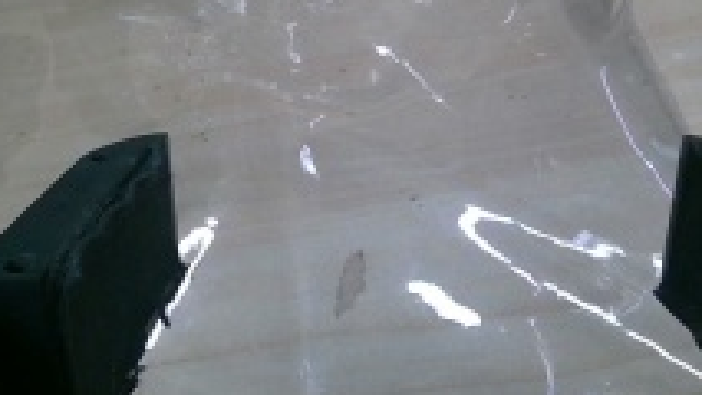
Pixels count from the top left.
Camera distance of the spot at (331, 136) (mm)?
194mm
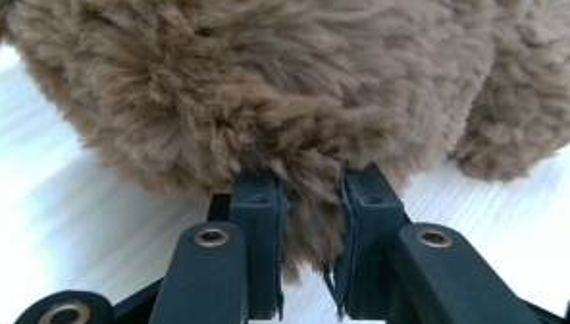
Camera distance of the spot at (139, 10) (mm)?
78mm
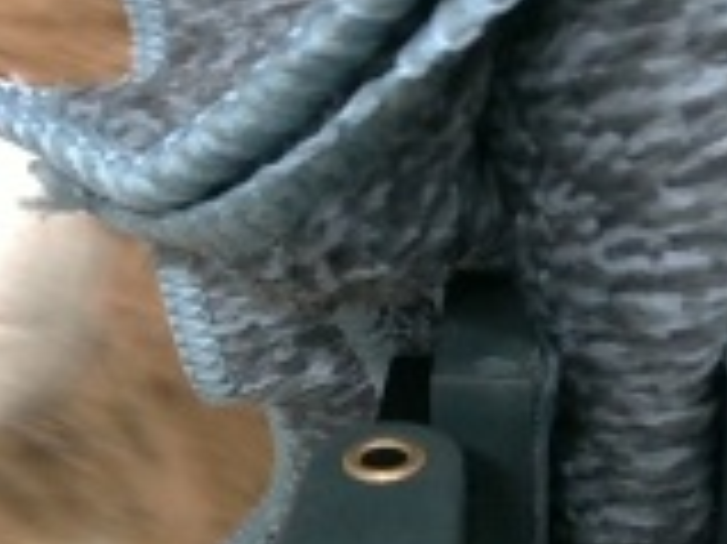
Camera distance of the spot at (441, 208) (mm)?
86mm
